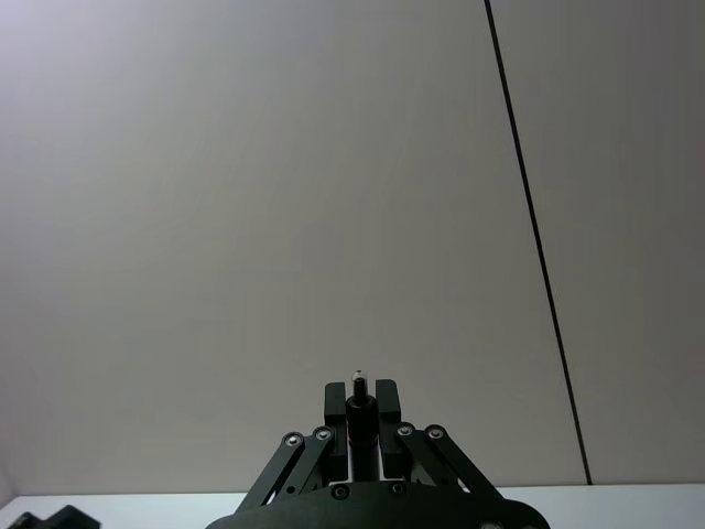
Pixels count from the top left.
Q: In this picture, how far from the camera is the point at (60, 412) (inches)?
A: 27.9
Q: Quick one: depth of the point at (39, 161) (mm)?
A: 561
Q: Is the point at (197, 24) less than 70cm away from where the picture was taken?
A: Yes
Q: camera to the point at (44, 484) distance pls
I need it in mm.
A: 792
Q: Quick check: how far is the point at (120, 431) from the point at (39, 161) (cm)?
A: 41.5
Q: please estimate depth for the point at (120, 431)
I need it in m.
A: 0.675
